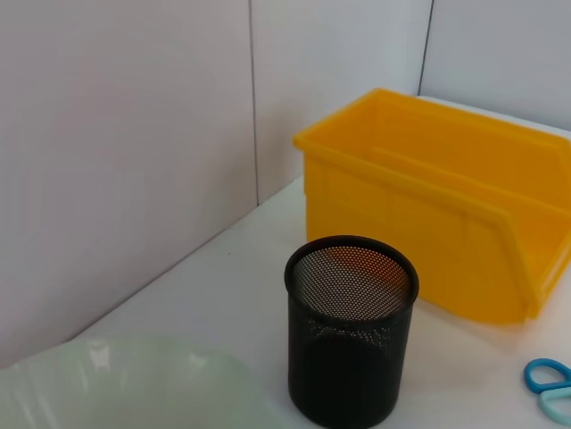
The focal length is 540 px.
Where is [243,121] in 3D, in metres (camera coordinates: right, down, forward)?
(-0.034, -0.088, 0.506)

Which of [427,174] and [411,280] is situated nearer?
[411,280]

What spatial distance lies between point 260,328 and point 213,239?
0.127 m

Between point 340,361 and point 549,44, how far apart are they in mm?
582

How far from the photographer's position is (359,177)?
428 millimetres

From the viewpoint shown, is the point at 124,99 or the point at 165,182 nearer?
the point at 124,99

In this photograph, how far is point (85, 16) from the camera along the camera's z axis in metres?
0.339

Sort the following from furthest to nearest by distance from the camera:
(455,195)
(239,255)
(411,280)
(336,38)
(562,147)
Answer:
(336,38) > (239,255) > (562,147) > (455,195) > (411,280)

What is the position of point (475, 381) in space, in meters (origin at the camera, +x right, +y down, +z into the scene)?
(0.141, 0.118, 0.395)

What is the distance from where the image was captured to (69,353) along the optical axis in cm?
34.8

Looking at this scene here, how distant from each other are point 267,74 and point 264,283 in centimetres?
19.6

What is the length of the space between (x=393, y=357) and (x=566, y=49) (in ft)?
1.825

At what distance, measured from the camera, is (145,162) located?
42.2 centimetres

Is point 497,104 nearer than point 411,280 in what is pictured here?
No

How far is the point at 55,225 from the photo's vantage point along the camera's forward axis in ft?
1.227

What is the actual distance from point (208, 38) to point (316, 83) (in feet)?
0.605

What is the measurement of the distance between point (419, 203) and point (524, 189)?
13.2 centimetres

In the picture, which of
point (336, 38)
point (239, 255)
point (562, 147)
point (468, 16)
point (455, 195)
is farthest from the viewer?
point (468, 16)

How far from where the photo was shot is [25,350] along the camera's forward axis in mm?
391

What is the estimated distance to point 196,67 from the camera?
433mm

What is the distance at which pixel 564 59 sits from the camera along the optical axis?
708mm

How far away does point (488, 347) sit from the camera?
0.421m

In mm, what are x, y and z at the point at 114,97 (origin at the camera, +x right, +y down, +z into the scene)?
(-114, -82, 377)
